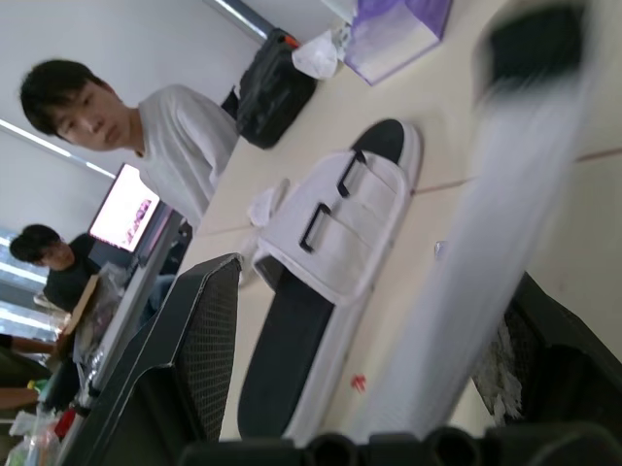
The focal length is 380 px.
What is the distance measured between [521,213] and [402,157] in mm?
195

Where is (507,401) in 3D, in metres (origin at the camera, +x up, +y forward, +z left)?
(-0.033, 0.074, -0.038)

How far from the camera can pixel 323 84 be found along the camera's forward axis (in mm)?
547

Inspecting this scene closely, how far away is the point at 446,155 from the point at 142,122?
0.924 metres

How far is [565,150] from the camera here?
9.2 centimetres

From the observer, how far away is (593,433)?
48 mm

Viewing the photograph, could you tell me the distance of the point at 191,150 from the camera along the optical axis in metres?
1.013

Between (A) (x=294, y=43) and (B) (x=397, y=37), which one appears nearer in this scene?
(B) (x=397, y=37)

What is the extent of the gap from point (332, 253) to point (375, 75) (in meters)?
0.248

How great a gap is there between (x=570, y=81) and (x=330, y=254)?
0.174 meters

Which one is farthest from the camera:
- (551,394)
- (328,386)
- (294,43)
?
(294,43)

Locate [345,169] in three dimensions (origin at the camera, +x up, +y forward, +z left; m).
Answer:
(0.045, 0.259, -0.022)

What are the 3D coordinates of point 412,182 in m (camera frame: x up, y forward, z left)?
(0.039, 0.274, -0.072)

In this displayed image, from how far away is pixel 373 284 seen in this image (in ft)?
0.856

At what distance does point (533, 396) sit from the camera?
2.59 inches

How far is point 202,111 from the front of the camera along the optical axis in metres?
0.947

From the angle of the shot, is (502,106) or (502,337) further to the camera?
(502,106)

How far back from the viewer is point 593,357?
0.060m

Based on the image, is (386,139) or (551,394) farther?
(386,139)

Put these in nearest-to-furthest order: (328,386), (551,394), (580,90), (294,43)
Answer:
(551,394) < (580,90) < (328,386) < (294,43)

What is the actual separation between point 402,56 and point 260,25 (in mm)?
794

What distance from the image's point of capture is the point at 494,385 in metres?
0.079

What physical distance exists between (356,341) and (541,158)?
18.3 centimetres
